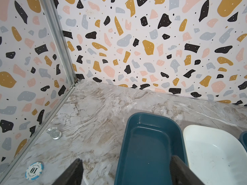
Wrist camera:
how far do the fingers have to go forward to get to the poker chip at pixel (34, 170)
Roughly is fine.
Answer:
That'd be 13 centimeters.
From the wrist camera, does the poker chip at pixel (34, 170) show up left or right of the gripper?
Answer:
Pretty sure it's left.
